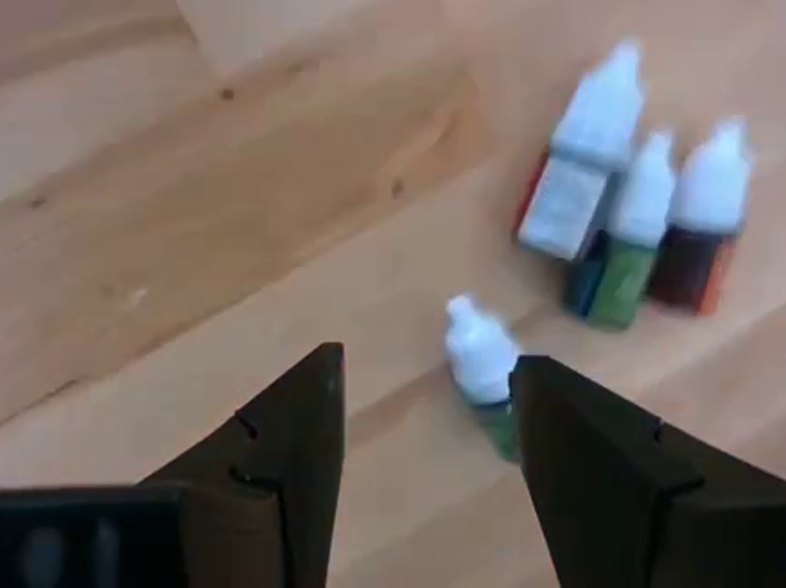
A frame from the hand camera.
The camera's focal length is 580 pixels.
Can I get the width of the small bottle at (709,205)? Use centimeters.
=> 1.8 cm.
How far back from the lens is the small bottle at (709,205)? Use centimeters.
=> 13.9 cm.
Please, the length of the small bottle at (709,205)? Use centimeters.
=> 4.7 cm.
